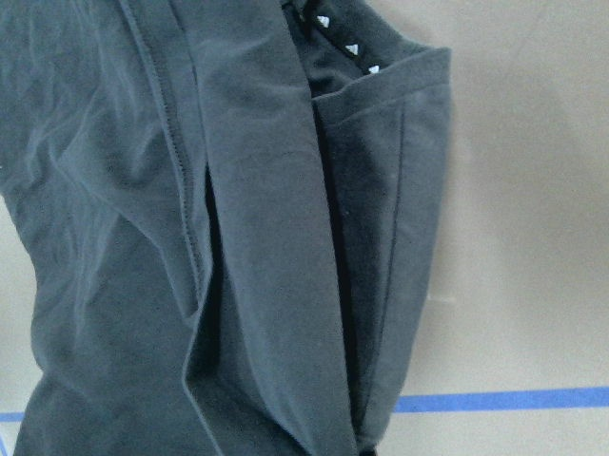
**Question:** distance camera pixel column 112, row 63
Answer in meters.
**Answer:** Close to 0.283 meters.

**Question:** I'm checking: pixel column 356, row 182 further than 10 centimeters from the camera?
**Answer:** yes

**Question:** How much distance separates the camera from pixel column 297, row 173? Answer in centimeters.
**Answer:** It's roughly 17.5 centimeters from the lens.

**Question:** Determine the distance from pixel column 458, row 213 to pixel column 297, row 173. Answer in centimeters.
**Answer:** Around 9.4 centimeters.

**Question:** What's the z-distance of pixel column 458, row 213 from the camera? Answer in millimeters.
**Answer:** That's 222 millimeters.

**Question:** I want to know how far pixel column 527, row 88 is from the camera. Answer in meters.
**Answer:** It's 0.200 meters away.

